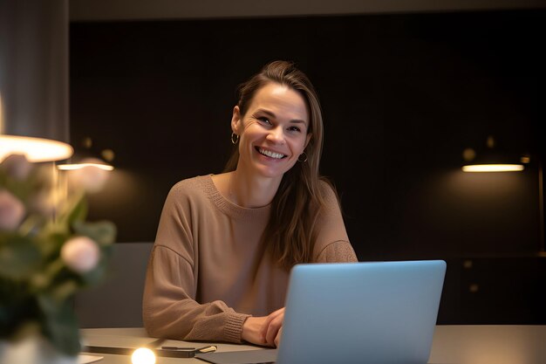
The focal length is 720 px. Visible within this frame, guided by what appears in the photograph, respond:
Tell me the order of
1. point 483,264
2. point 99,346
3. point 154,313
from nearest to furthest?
point 99,346 < point 154,313 < point 483,264

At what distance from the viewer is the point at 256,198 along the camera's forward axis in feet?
6.72

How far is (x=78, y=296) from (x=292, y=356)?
1.34m

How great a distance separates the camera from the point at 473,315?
3.90 m

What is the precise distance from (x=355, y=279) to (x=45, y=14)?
2624mm

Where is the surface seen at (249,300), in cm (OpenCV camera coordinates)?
(-6, 33, 199)

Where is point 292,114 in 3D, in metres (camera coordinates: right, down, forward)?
(0.05, -0.19, 2.01)

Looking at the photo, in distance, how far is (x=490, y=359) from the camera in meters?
1.23

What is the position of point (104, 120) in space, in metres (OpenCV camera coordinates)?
(-0.94, -0.34, 4.01)

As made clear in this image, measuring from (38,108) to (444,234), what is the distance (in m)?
2.23

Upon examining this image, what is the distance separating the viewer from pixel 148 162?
400 cm

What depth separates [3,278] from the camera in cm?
60

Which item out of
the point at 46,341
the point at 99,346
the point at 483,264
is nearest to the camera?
the point at 46,341

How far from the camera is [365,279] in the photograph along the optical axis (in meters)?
1.00

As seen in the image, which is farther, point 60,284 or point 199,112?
point 199,112

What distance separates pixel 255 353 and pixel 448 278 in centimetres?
281

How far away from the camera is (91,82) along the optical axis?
4000 mm

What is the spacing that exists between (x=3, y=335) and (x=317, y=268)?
454 millimetres

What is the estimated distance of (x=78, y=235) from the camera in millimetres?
625

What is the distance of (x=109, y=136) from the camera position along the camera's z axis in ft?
13.2

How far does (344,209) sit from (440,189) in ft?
1.76

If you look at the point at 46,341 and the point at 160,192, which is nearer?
the point at 46,341

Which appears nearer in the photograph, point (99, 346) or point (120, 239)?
point (99, 346)
